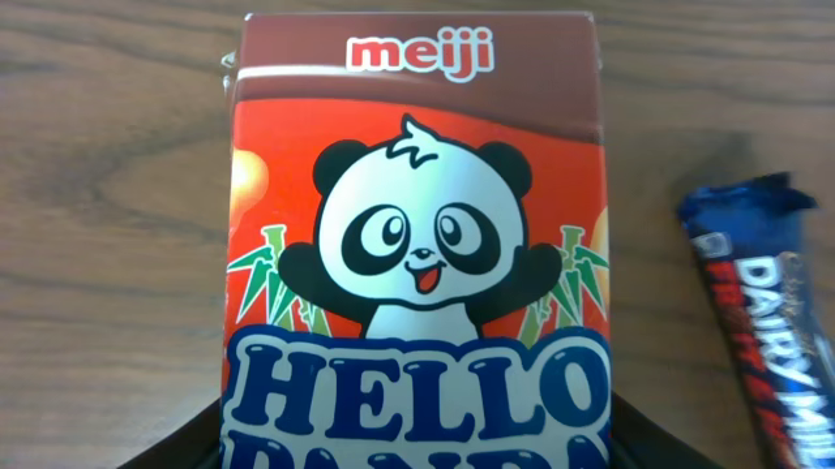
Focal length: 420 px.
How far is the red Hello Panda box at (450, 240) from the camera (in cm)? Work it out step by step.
Actual size ≈ 5.6 cm
Edges: (230, 240), (607, 240)
Size in pixels = 607 − 230 = 377 px
Distance = focal length × actual size ÷ size in pixels = 420 × 5.6 ÷ 377 = 6.2 cm
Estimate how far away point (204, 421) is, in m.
0.07
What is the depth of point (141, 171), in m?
0.15
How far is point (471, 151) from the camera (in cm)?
6.4
